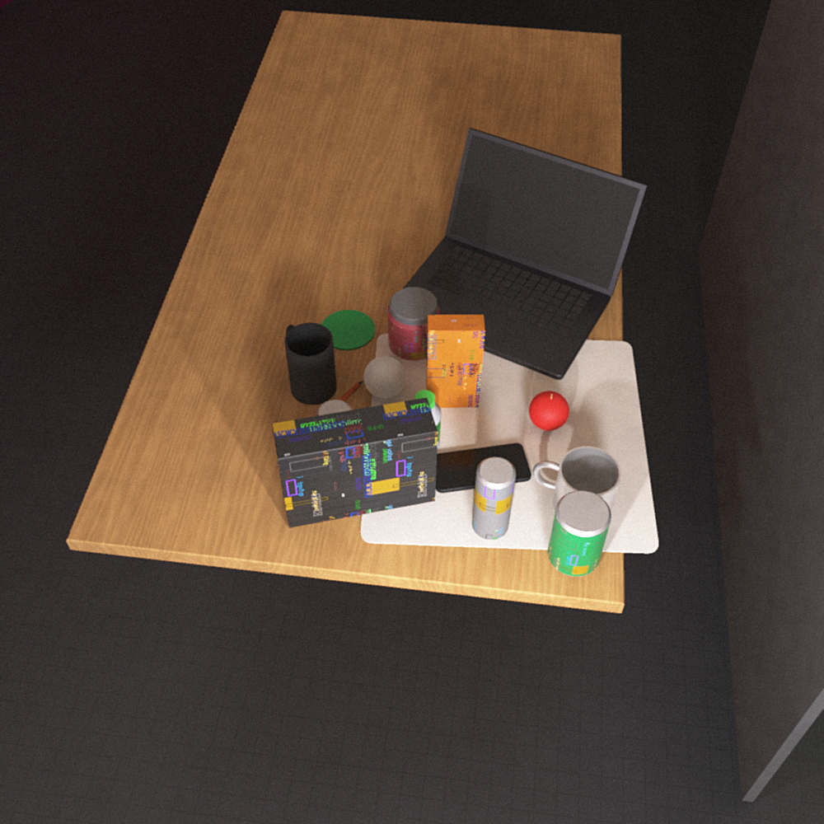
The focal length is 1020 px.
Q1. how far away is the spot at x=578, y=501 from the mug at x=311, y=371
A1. 1.5 ft.

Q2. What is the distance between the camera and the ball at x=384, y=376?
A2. 5.2 ft.

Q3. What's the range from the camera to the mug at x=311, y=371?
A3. 5.1 ft.

